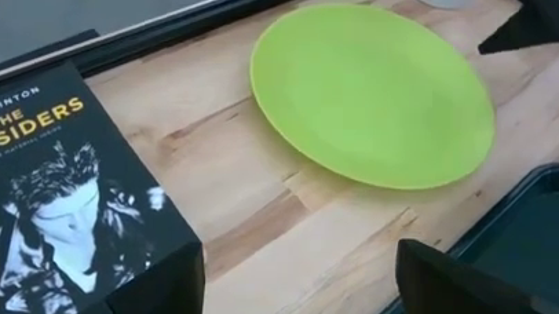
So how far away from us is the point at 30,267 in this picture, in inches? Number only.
11.6
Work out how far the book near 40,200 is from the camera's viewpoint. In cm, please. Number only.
32.0
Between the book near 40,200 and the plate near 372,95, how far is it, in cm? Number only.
32.9
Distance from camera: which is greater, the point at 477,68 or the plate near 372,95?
point at 477,68
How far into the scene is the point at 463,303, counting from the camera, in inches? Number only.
3.0
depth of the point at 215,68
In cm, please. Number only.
46.0
